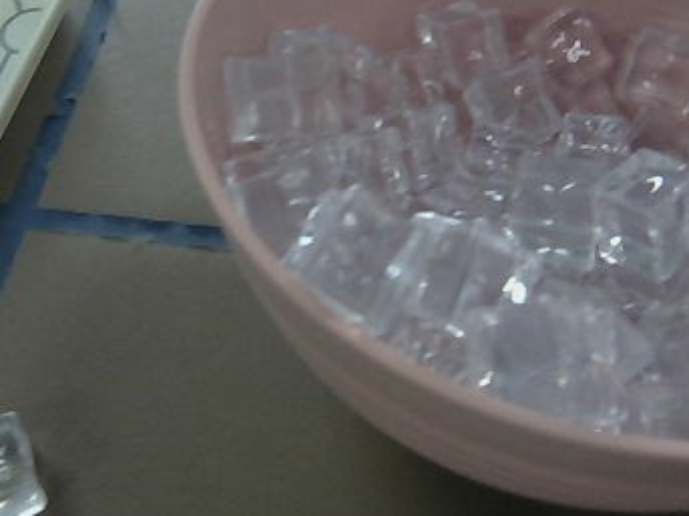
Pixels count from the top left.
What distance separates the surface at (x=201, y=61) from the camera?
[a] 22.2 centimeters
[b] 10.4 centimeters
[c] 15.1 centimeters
[a]
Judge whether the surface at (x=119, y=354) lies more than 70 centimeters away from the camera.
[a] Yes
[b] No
[b]
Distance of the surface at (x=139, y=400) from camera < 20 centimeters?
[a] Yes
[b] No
[b]
